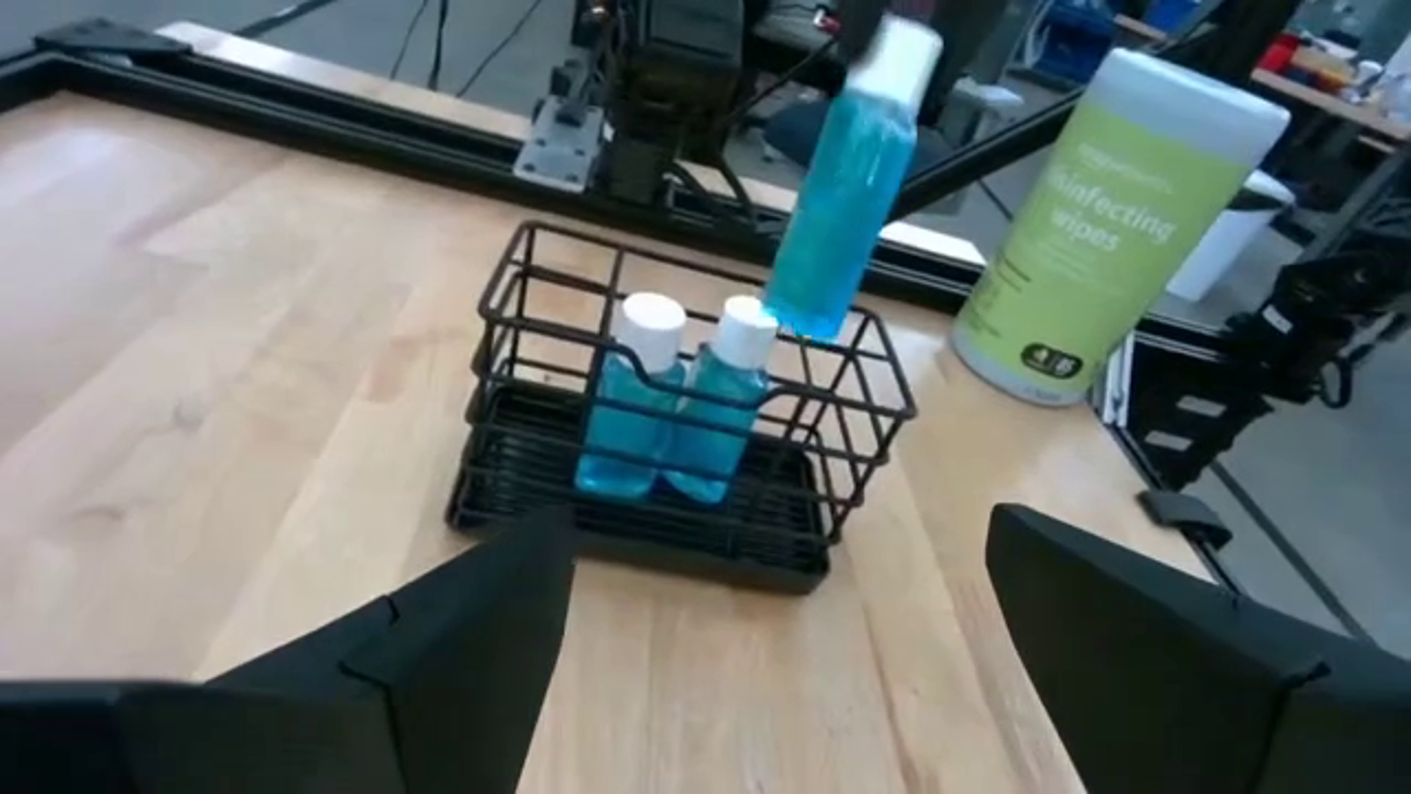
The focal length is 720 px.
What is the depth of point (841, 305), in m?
0.224
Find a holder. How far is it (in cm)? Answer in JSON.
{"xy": [752, 541], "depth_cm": 30.4}
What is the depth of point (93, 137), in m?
0.416
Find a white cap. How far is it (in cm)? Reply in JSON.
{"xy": [889, 76], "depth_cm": 19.5}
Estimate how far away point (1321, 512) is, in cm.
225.7
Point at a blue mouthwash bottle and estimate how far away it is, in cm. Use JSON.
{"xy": [728, 373], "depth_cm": 26.5}
